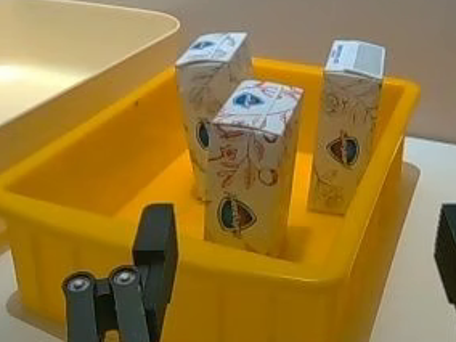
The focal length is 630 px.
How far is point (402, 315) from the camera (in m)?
0.335
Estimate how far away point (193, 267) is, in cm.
25.4
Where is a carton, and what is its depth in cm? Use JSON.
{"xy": [354, 73], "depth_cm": 37.0}
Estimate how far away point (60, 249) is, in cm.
29.0
